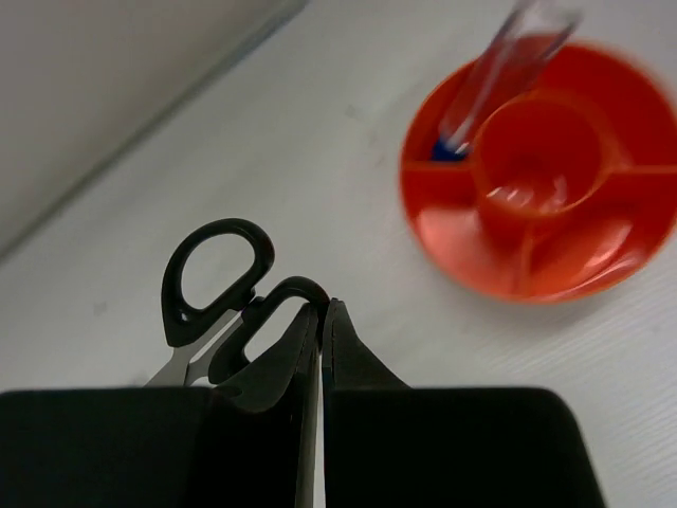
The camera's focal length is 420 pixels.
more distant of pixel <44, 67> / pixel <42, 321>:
pixel <42, 321>
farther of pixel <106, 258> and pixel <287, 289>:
pixel <106, 258>
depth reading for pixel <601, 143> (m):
0.220
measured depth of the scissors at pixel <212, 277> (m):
0.391
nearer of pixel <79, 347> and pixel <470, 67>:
pixel <470, 67>
